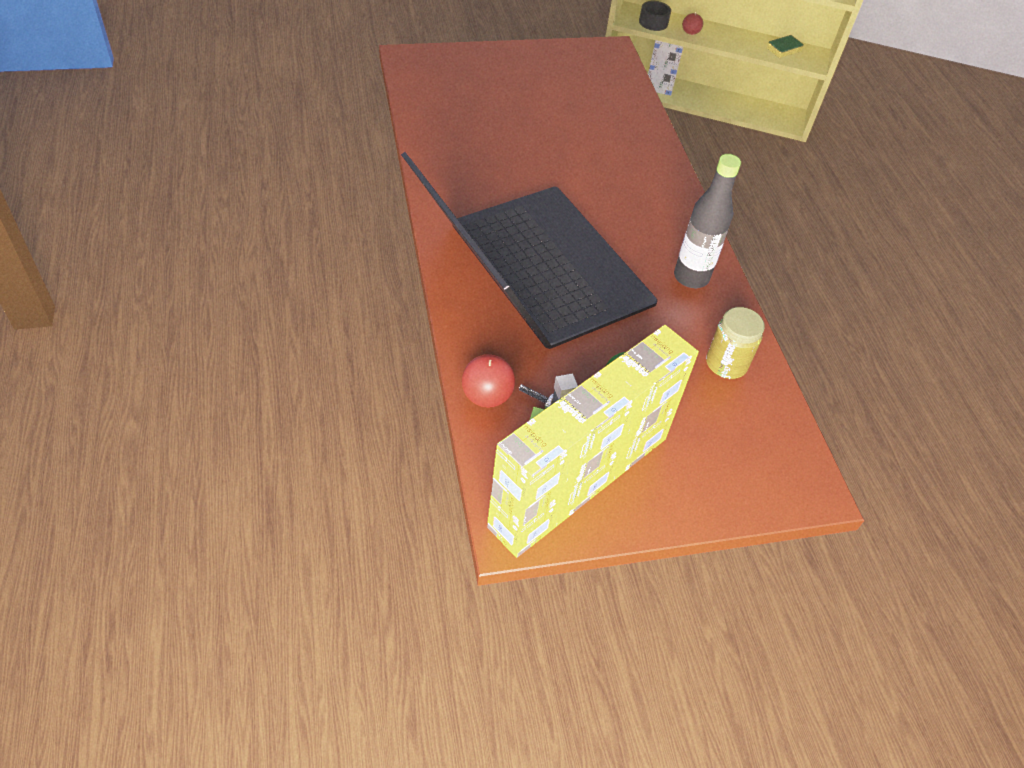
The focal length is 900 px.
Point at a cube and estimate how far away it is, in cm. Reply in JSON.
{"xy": [564, 385], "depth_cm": 117.4}
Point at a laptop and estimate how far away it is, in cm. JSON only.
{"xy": [550, 264], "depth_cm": 144.7}
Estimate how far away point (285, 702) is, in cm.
172.9
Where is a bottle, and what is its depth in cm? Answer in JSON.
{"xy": [708, 227], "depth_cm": 135.7}
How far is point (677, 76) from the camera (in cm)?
309.7
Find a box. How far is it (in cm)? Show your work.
Position in the image: (587, 439)
Edge pixels: (489, 515), (695, 350)
Apparent size = sqrt((695 - 489)**2 + (515 - 350)**2) = 264 px
True size ~ 32.5 cm
Distance from the camera = focal length * true size / apparent size = 900 * 32.5 / 264 = 110.8 cm
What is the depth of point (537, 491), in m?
1.031
